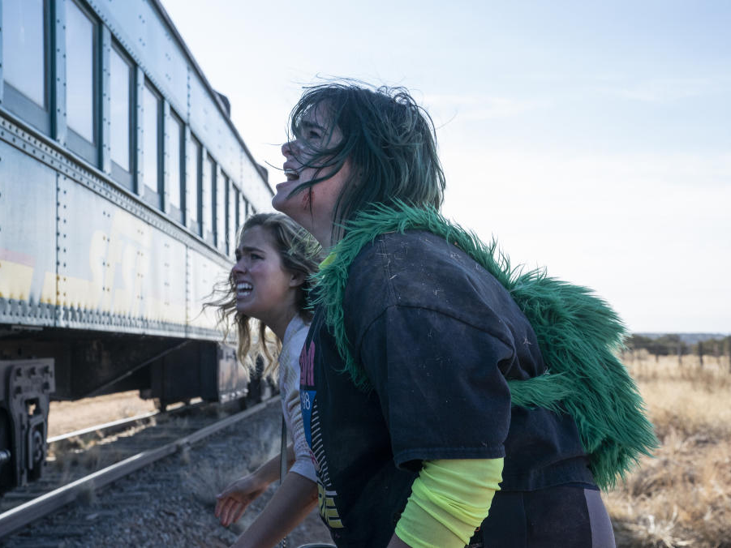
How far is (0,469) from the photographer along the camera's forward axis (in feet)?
14.4

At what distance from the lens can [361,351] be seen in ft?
3.88

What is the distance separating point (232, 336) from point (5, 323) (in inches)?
204

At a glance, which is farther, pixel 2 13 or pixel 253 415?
pixel 253 415

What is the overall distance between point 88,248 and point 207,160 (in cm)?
412

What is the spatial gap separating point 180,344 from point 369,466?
756 centimetres

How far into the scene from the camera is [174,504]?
561 cm

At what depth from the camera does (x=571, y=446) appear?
1.29 metres

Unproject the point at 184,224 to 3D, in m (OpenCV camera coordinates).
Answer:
(-1.76, -0.48, 7.37)

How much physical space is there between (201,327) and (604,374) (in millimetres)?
6561

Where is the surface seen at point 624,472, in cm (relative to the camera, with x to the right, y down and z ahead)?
(50, 38, 144)

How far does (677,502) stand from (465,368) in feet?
19.4

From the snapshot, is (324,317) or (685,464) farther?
(685,464)

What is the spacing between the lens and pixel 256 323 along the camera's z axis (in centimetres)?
390

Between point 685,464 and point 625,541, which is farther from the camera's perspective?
point 685,464

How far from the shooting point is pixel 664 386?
1745 centimetres

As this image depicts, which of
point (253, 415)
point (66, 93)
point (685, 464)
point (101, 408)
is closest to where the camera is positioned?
point (66, 93)

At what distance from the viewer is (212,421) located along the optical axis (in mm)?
10809

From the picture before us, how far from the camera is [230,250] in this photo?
10.2m

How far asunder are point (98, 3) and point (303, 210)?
13.2ft

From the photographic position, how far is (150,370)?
982cm

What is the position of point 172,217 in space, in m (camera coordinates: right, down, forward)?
(-1.75, -0.51, 6.87)

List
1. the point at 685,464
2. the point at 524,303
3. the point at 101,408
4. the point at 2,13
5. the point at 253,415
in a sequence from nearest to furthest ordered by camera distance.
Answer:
1. the point at 524,303
2. the point at 2,13
3. the point at 685,464
4. the point at 253,415
5. the point at 101,408
